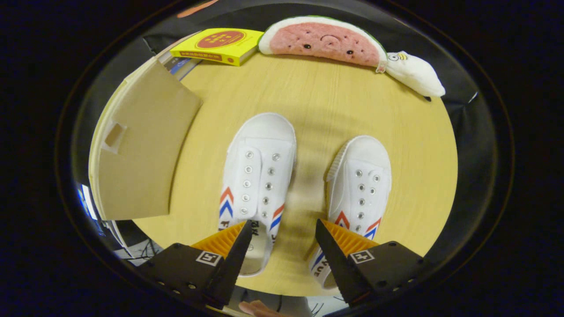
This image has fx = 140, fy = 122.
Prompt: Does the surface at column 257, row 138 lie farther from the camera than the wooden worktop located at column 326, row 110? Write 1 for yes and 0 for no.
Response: 0

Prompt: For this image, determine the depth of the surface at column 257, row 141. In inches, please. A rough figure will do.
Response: Approx. 6 in

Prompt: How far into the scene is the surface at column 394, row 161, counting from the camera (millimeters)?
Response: Approx. 188 mm

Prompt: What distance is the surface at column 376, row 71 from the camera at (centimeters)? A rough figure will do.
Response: Approx. 21 cm

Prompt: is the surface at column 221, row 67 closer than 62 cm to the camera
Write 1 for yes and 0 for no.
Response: 1

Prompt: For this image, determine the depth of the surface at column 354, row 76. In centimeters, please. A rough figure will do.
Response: Approx. 23 cm

